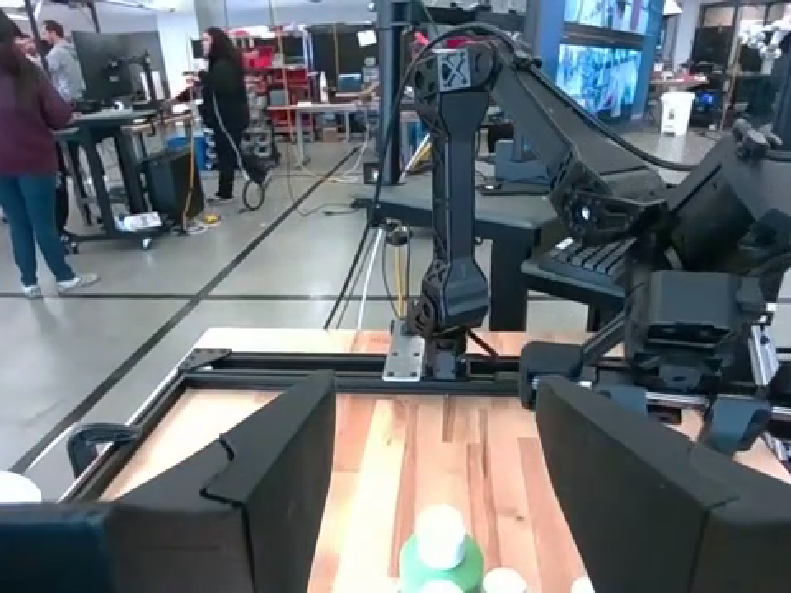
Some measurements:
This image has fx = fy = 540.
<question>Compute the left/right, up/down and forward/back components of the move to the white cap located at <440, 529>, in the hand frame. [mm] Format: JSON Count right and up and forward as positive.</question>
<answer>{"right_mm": 19, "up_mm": -167, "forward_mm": 141}</answer>
